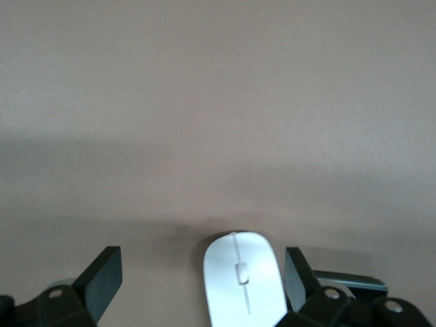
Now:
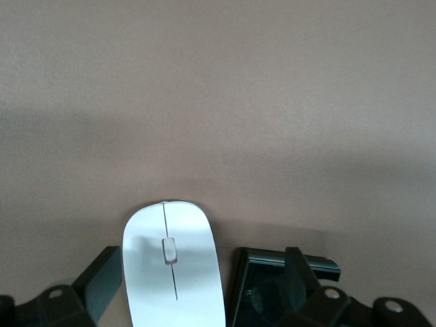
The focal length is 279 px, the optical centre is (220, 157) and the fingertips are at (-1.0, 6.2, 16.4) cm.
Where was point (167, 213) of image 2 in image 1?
[237, 242]
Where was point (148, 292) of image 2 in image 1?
[226, 309]
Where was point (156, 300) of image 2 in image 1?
[232, 315]
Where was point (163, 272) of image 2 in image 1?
[237, 291]
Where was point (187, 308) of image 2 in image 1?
[258, 322]
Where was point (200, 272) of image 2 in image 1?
[267, 291]
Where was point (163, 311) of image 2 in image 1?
[238, 323]
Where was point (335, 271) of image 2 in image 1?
[382, 289]
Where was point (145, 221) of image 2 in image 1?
[221, 249]
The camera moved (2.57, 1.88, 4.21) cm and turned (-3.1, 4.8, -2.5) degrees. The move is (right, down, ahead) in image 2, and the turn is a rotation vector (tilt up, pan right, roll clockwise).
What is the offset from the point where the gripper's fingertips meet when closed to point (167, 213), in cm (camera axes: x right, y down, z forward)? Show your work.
Same point in image 1: (237, 242)
Lens distortion: small
Without the rotation = (237, 242) rotated by (3.1, -4.8, 2.5) degrees = (210, 226)
Disparity in x = 210 − 167 = 43 px
Pixels from centre = 210 − 220 = -10 px
Depth = (focal length × move right − pixels from centre × move ahead) / disparity = (279 × 2.57 − (-10) × 4.21) / 43 = (717.03 − (-42.1)) / 43 = 759.13 / 43 = 17.7 cm
Right of the camera = (x − centre x) × depth / focal length = (167 − 220) × 17.7 / 279 = -3.4 cm
Down from the camera = (y − centre y) × depth / focal length = (213 − 157) × 17.7 / 279 = 3.6 cm
From the fingertips = (right, down, depth) − fingertips = (-3.4, 3.6, 17.7) − (-1.0, 6.2, 16.4) = (-2.4, -2.6, 1.3) cm
Is that point where the fingertips would close? no
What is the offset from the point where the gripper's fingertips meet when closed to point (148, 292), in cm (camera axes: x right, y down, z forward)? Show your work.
Same point in image 1: (226, 309)
Lens distortion: small
Without the rotation = (226, 309) rotated by (3.1, -4.8, 2.5) degrees = (197, 290)
Disparity in x = 197 − 148 = 49 px
Pixels from centre = 197 − 220 = -23 px
Depth = (focal length × move right − pixels from centre × move ahead) / disparity = (279 × 2.57 − (-23) × 4.21) / 49 = (717.03 − (-96.83)) / 49 = 813.86 / 49 = 16.6 cm
Right of the camera = (x − centre x) × depth / focal length = (148 − 220) × 16.6 / 279 = -4.3 cm
Down from the camera = (y − centre y) × depth / focal length = (292 − 157) × 16.6 / 279 = 8.0 cm
From the fingertips = (right, down, depth) − fingertips = (-4.3, 8.0, 16.6) − (-1.0, 6.2, 16.4) = (-3.3, 1.8, 0.2) cm
Is that point where the fingertips would close? no
